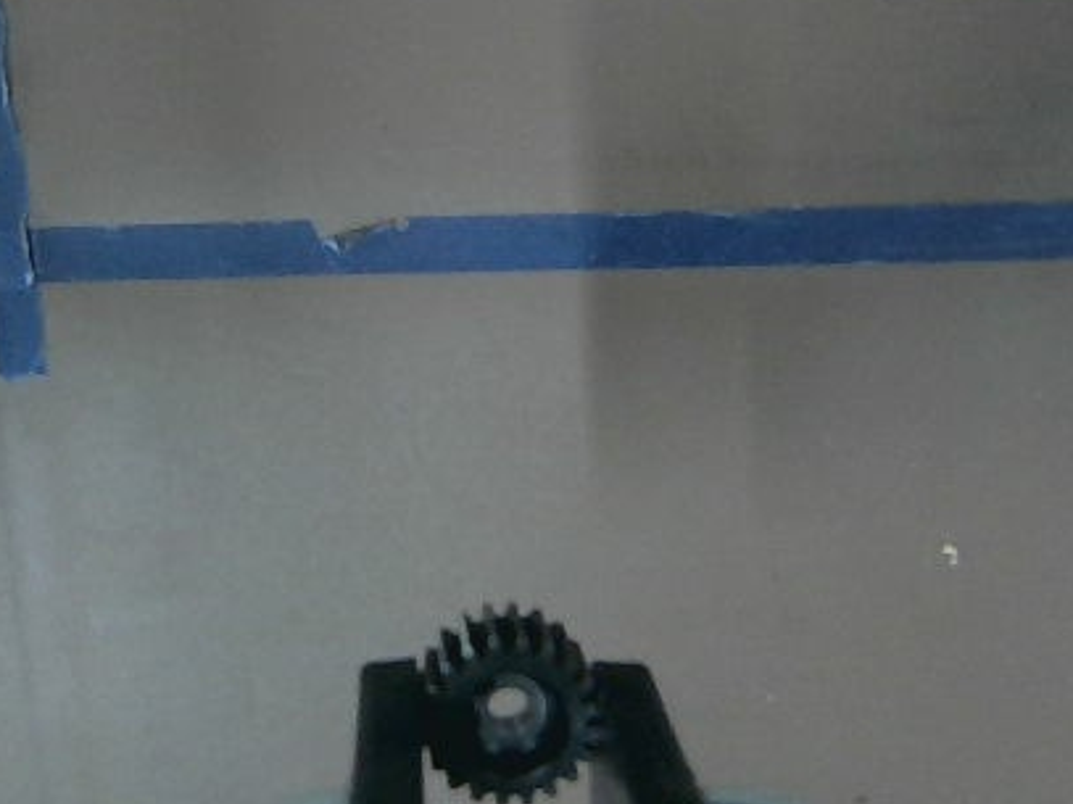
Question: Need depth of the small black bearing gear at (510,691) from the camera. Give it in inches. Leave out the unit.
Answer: 5.9

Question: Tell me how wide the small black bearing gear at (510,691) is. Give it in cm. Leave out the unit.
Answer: 2.0

